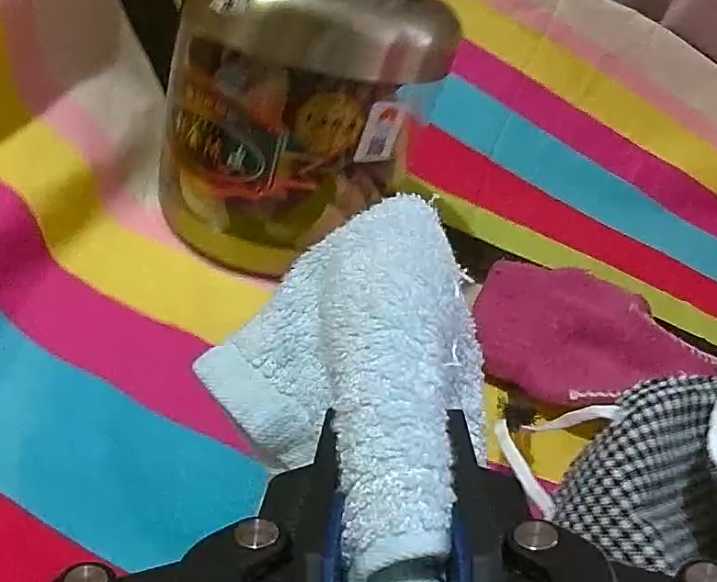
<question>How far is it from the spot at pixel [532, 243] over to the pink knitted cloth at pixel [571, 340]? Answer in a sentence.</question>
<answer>The straight-line distance between the spot at pixel [532, 243] and the pink knitted cloth at pixel [571, 340] is 13 cm.</answer>
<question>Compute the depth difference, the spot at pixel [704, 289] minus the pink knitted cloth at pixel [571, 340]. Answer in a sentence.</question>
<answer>How much farther the spot at pixel [704, 289] is than the pink knitted cloth at pixel [571, 340] from the camera: 15 cm.</answer>
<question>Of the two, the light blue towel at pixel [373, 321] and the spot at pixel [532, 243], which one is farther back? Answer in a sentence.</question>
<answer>As for the light blue towel at pixel [373, 321] and the spot at pixel [532, 243], the farther away is the spot at pixel [532, 243].</answer>
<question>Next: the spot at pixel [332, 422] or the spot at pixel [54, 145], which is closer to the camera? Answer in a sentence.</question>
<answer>Of the spot at pixel [332, 422] and the spot at pixel [54, 145], nearest the camera position is the spot at pixel [332, 422].</answer>
